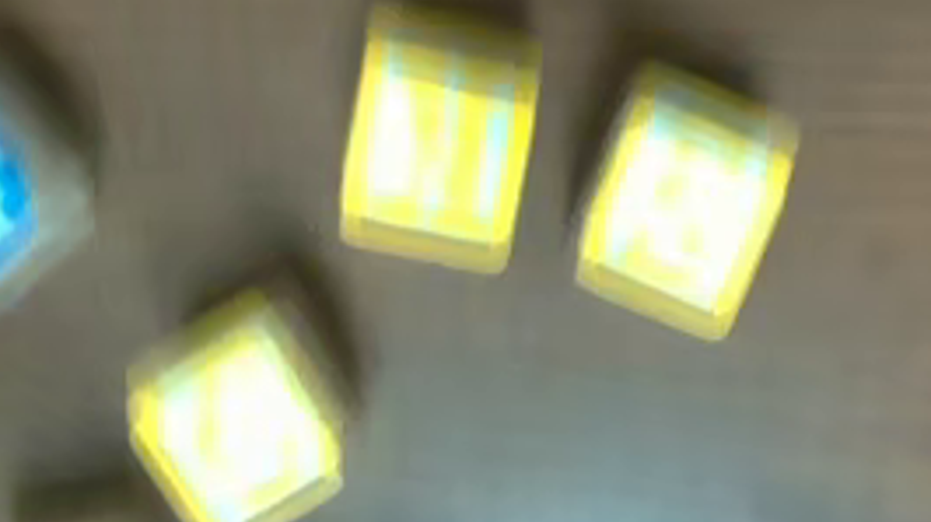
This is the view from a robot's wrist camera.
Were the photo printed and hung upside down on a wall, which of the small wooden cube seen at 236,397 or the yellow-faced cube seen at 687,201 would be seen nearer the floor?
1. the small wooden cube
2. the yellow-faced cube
2.
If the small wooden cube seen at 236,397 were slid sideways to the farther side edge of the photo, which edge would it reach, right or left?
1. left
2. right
2.
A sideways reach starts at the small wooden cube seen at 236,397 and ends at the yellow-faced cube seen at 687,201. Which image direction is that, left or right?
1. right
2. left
1.
